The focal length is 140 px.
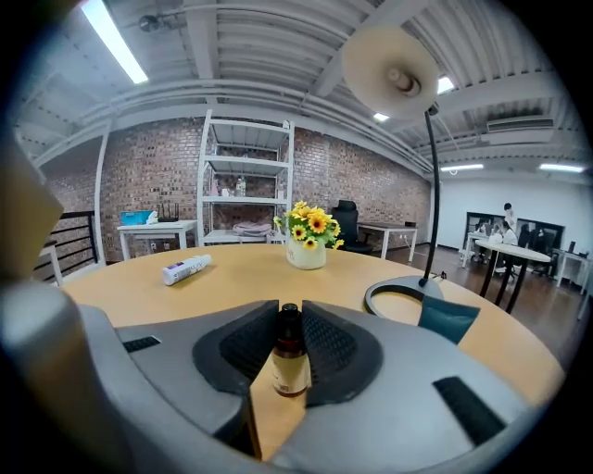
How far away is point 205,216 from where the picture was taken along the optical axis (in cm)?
183.1

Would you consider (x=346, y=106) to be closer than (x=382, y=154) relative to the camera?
Yes

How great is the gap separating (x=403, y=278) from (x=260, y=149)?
2.31 meters

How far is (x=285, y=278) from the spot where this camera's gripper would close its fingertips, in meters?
0.23

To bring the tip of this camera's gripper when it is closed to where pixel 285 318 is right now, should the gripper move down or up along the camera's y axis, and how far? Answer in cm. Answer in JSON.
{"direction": "down", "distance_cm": 1.8}

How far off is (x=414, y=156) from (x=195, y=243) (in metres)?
5.16

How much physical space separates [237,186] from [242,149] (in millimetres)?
833

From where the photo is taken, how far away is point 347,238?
2206mm

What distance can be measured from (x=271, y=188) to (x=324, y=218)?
1.91 meters

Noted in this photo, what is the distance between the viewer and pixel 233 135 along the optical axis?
4.970 feet

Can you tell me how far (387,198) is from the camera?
2988mm

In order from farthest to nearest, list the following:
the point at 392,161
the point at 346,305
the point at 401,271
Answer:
the point at 392,161 > the point at 401,271 > the point at 346,305

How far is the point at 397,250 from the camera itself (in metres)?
3.28

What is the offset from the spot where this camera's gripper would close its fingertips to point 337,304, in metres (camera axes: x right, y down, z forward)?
(0.086, 0.077, 0.119)

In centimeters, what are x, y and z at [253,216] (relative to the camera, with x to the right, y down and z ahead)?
(-60.8, -22.9, 208.7)

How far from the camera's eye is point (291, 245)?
0.41 meters

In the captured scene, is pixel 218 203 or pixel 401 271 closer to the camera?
pixel 401 271

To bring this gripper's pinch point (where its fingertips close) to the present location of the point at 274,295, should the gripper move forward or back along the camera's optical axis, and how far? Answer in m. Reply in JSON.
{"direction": "forward", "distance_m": 0.143}

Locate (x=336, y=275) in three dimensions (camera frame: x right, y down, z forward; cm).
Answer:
(11.3, 11.5, 34.3)

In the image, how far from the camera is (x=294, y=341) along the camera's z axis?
0.10m

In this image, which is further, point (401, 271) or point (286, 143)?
point (286, 143)

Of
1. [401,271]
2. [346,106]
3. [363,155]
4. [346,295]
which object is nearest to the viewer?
[346,295]

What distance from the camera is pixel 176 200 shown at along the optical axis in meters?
1.68

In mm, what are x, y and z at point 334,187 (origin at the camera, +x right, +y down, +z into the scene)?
(775, -812, 2472)

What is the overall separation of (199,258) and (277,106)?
264.6 centimetres

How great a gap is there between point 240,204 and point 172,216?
1058mm

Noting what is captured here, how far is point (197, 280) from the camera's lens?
26.9 centimetres
